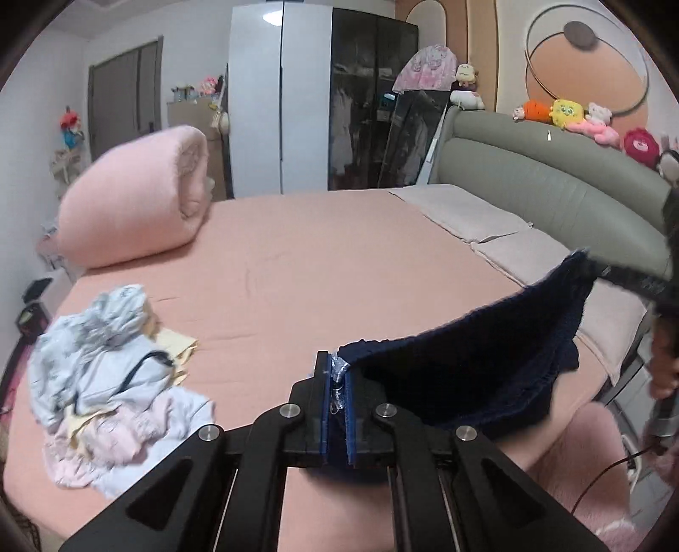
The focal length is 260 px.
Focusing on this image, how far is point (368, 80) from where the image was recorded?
5.009 feet

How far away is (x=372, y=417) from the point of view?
2.91 inches

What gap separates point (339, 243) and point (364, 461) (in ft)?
1.545

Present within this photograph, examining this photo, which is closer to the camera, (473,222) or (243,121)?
(473,222)

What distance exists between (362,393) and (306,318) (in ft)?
0.926

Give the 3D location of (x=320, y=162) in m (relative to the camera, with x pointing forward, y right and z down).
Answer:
(2.091, -0.151, -1.095)

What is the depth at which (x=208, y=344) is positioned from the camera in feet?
1.047

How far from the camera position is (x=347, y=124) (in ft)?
5.974

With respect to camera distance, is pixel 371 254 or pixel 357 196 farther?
pixel 357 196

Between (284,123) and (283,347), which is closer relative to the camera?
(283,347)

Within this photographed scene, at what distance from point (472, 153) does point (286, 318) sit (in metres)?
1.295

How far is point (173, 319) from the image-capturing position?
0.350m

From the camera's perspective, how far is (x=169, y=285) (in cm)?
39.8

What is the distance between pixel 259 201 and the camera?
61.6cm

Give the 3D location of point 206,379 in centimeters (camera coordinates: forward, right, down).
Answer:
(27.5, -15.8, 10.9)

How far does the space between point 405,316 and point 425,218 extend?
34.9cm

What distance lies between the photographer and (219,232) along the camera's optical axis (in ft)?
1.688
